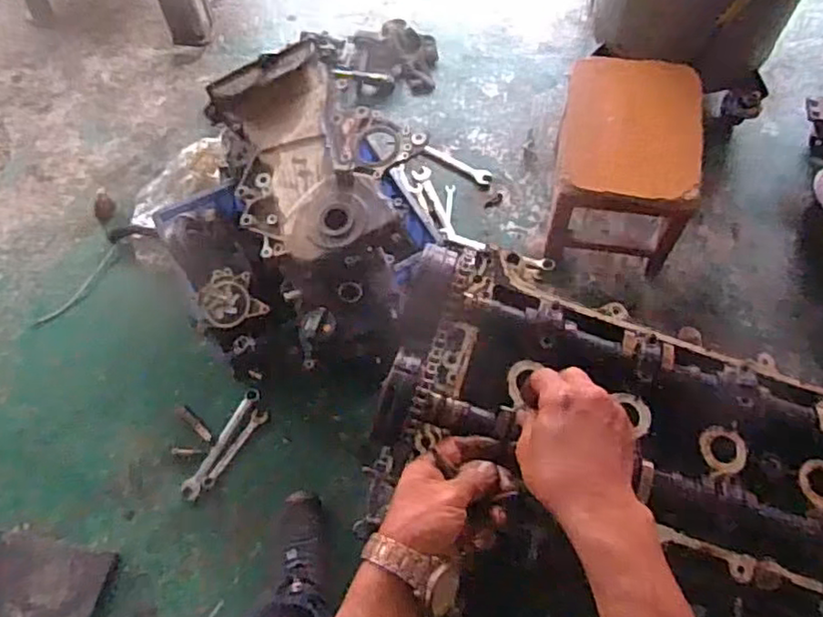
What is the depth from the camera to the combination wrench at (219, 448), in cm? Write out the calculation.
Edge pixels: (255, 389), (184, 500)
True size across the view: about 22.3 cm
Apparent size = sqrt((255 - 184)^2 + (500 - 389)^2) = 132 px
Focal length: about 650 px
Depth = focal length * true size / apparent size = 650 * 22.3 / 132 = 109.8 cm
